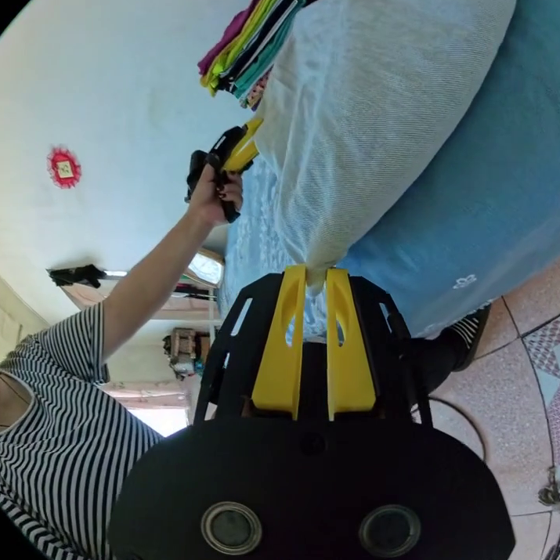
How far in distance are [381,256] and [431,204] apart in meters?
0.09

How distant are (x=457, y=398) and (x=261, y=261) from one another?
41.13 inches

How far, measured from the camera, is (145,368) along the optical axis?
394.8cm

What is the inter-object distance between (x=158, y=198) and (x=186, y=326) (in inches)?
110.89

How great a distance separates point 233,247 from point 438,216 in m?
1.48

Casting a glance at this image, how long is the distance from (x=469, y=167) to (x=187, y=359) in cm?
412.2

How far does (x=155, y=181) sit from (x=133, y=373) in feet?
13.47

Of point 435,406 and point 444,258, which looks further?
point 435,406

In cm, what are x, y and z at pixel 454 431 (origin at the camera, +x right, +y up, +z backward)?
(77.5, -72.0, -65.7)

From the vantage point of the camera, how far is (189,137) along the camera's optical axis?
1.25 m

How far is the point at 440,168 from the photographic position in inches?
6.43

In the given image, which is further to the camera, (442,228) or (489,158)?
(442,228)

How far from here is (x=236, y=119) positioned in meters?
1.21

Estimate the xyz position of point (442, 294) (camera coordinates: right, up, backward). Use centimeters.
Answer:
(21.3, -2.1, -23.9)

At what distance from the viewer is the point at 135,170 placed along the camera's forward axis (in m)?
1.33

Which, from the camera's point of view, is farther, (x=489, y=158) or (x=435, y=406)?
(x=435, y=406)

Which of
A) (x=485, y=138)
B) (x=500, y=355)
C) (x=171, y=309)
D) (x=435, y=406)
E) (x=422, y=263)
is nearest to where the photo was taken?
(x=485, y=138)

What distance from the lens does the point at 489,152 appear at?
11.7 centimetres

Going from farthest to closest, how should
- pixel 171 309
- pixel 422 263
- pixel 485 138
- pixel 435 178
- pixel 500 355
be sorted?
pixel 171 309, pixel 500 355, pixel 422 263, pixel 435 178, pixel 485 138

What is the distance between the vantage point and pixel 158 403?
362.0 centimetres

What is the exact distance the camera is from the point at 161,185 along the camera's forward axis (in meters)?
1.50

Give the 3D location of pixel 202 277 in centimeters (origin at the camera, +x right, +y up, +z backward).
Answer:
(-88.2, 2.5, -243.1)

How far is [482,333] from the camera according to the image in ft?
2.03
